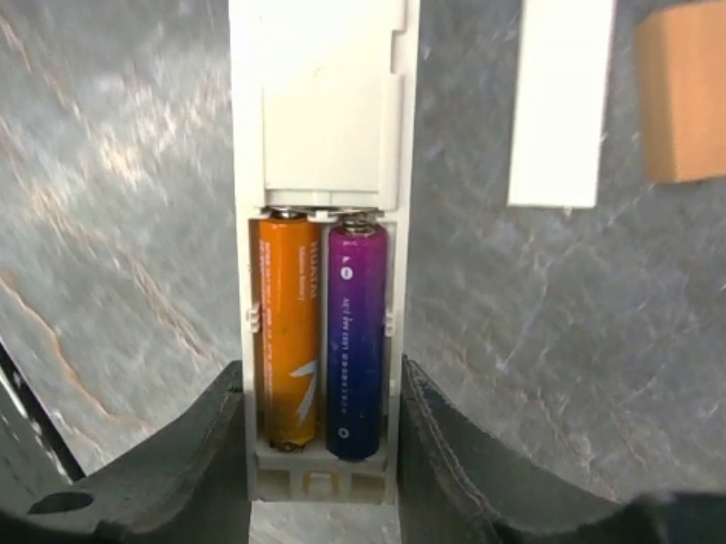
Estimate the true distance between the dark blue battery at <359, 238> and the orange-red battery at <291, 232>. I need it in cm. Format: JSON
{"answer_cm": 1.1}
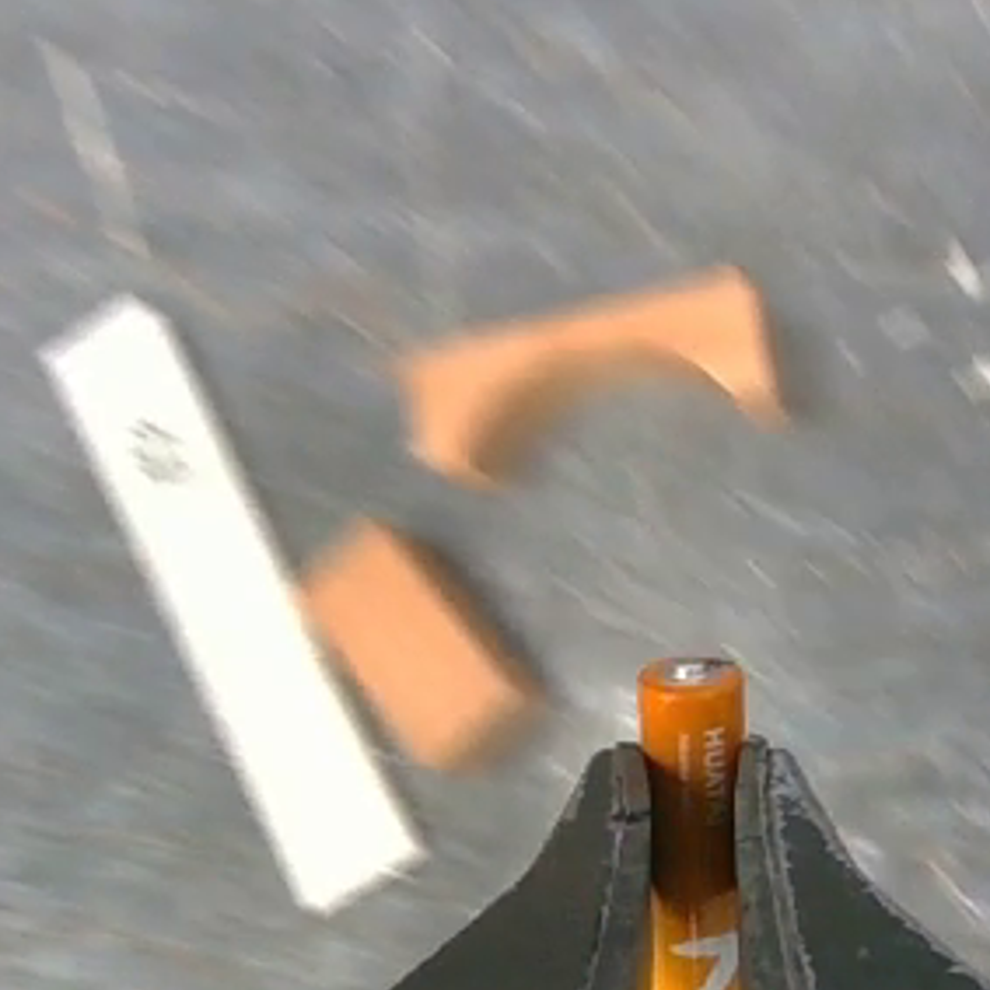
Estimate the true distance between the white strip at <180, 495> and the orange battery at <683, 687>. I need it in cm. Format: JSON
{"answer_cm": 24.4}
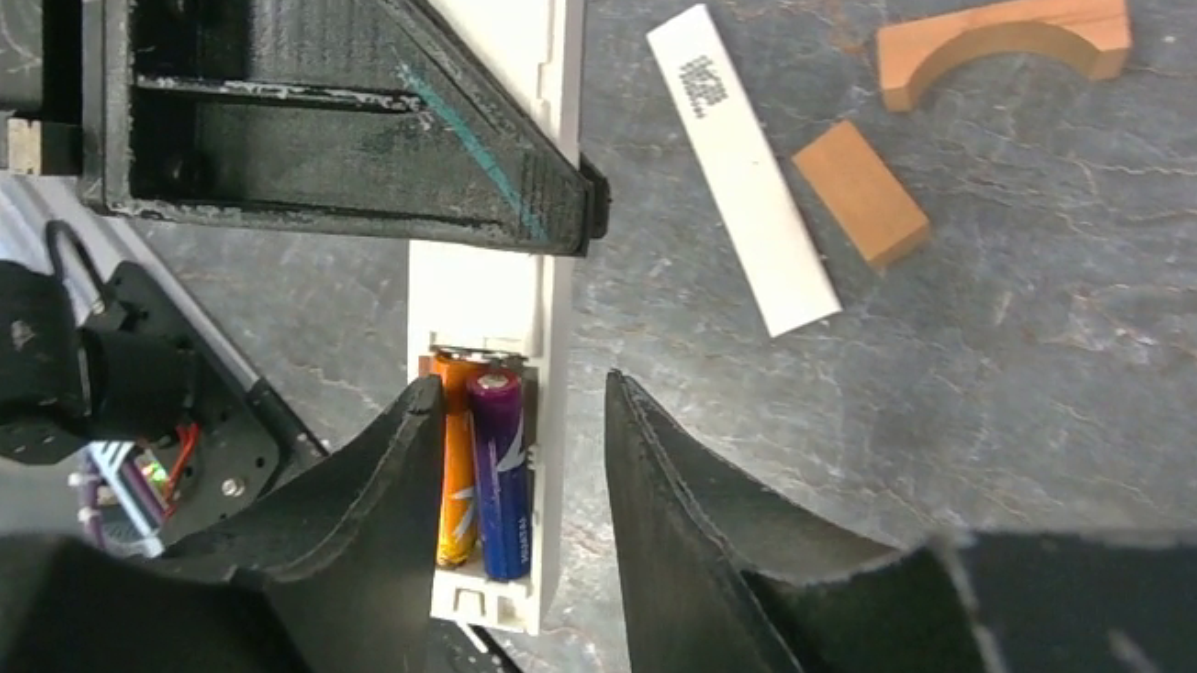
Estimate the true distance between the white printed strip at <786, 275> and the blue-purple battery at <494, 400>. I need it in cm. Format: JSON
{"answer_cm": 20.1}
